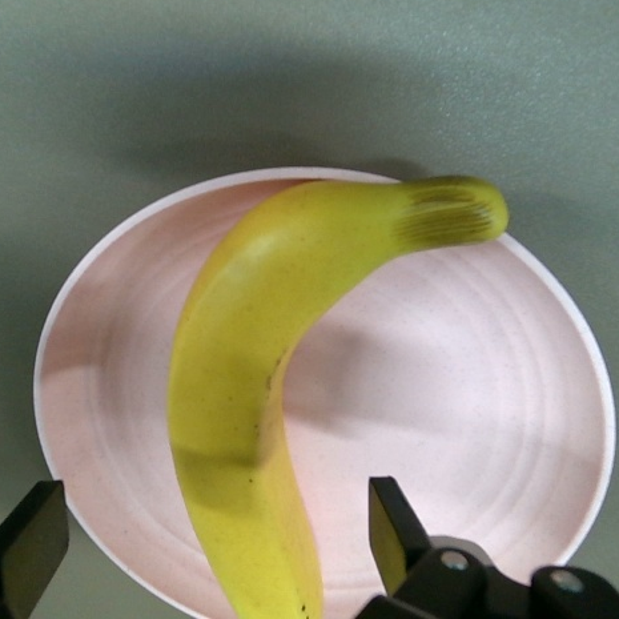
Prompt: Do I correct left or right to get aligned with the pink plate near (489, 393)?
Response: right

Prompt: From the end effector's own viewpoint, up or down to point at the pink plate near (489, 393)?
Response: up

Prompt: you need to point at the banana near (262, 419) - up or down in your camera picture?
Response: up

Prompt: With respect to the gripper, is the banana near (262, 419) located on the left or on the right?
Response: right

